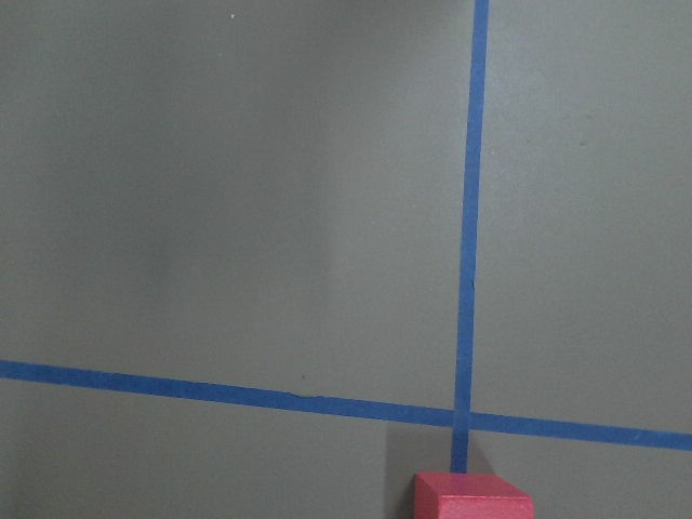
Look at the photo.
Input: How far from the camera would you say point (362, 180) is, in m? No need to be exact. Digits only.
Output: 0.32
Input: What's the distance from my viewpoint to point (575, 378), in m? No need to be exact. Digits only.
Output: 0.31
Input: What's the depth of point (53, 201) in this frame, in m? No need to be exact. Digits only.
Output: 0.31
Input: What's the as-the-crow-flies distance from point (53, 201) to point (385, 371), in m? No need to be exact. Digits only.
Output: 0.23
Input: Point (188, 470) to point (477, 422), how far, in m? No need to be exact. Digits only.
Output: 0.17
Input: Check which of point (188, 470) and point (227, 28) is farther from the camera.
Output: point (227, 28)
